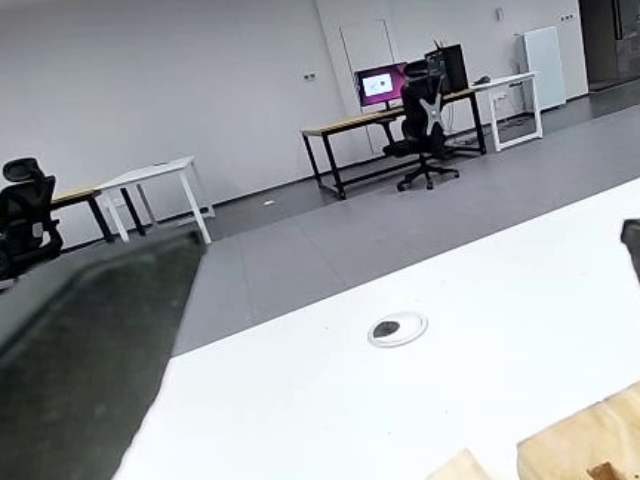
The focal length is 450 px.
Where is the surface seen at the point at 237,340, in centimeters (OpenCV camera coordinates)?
(-8.6, 10.7, 50.7)

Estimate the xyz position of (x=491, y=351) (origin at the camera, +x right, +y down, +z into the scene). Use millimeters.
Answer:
(141, 93, 357)

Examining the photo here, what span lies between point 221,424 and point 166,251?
0.330 metres

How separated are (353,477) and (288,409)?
0.096 m

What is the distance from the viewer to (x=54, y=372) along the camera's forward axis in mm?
62

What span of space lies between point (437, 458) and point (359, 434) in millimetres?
60

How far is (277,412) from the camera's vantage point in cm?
36.9

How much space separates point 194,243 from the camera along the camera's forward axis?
91 mm

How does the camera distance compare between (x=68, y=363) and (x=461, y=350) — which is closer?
(x=68, y=363)

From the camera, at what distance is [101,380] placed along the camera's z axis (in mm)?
69

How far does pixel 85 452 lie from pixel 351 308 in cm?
43.7

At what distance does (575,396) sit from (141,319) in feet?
1.015

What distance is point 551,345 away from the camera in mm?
342

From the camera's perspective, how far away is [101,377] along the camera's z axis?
0.069 meters

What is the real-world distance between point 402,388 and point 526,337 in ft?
0.379

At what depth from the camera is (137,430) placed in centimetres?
7.7

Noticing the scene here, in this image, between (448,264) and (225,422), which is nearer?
(225,422)

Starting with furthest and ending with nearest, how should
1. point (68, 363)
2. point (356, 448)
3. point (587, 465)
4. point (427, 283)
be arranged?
point (427, 283)
point (356, 448)
point (587, 465)
point (68, 363)

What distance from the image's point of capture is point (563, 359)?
1.061 feet

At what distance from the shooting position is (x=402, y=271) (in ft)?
1.803

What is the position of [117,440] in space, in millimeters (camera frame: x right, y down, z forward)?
(-29, 29, 73)

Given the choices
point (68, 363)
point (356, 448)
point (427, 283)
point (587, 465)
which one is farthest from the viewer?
point (427, 283)

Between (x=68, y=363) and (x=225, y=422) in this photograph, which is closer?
(x=68, y=363)
